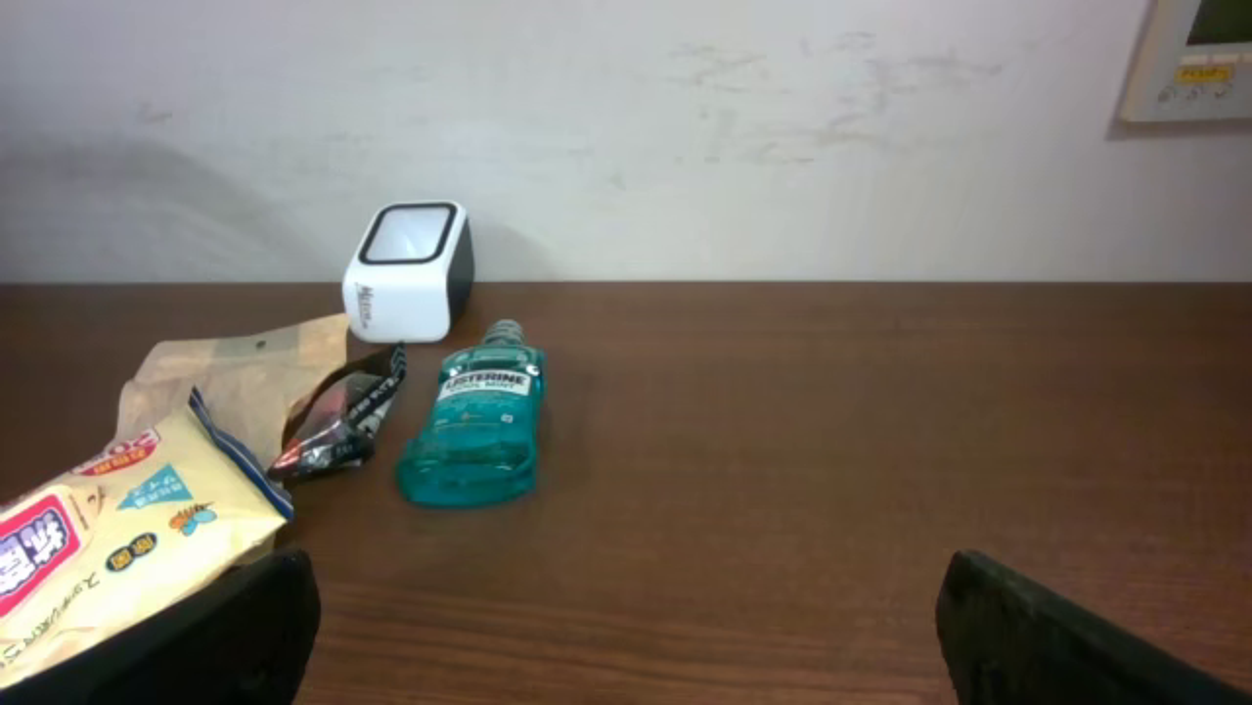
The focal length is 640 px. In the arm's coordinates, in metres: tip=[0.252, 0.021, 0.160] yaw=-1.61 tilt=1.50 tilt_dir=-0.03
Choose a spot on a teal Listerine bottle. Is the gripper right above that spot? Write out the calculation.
Teal Listerine bottle: pixel (466, 463)
Spot straight below the gripper: below the image
Error right in the image ~ -0.094 m
Error up in the image ~ 0.210 m
Image right, in the arm's axes = (cos(yaw), sin(yaw)) = (cos(-1.61), sin(-1.61)) = (-0.039, -0.999)
Image up, in the arm's axes = (-sin(yaw), cos(yaw)) = (0.999, -0.039)
Move = error right * image right + error up * image up = -0.094 * (-0.039, -0.999) + 0.210 * (0.999, -0.039) = (0.213, 0.086) m
Target = tip + move = (0.252, 0.021) + (0.213, 0.086) = (0.465, 0.107) m
Distance to move = sqrt(0.213**2 + 0.086**2) = 0.230 m
Lined up (within 0.02 m)? 0.230 >= 0.02, so no
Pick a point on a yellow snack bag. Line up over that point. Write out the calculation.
Yellow snack bag: pixel (132, 529)
Spot straight below the gripper: below the image
Error right in the image ~ -0.229 m
Error up in the image ~ 0.141 m
Image right, in the arm's axes = (cos(yaw), sin(yaw)) = (cos(-1.61), sin(-1.61)) = (-0.039, -0.999)
Image up, in the arm's axes = (-sin(yaw), cos(yaw)) = (0.999, -0.039)
Move = error right * image right + error up * image up = -0.229 * (-0.039, -0.999) + 0.141 * (0.999, -0.039) = (0.150, 0.223) m
Target = tip + move = (0.252, 0.021) + (0.150, 0.223) = (0.402, 0.244) m
Distance to move = sqrt(0.150**2 + 0.223**2) = 0.269 m
Already lined up (within 0.02 m)? 0.269 >= 0.02, so no
